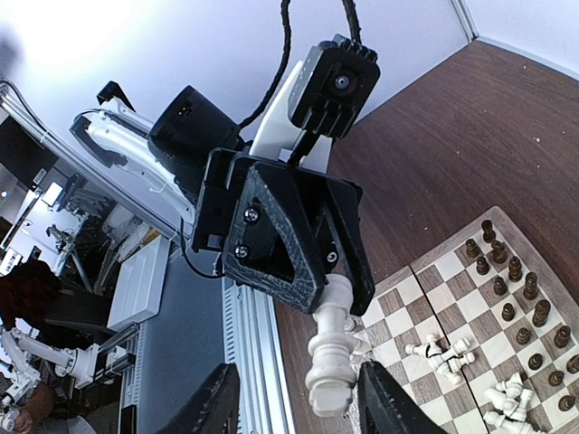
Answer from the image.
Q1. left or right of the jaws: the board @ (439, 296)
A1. The board @ (439, 296) is positioned to the gripper's right.

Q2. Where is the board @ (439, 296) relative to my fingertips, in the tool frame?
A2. The hand-frame displacement from the fingertips to the board @ (439, 296) is 6.7 inches right, 5.3 inches down and 7.9 inches forward.

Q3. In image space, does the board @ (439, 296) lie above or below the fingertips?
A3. In the image, the board @ (439, 296) is above the fingertips.

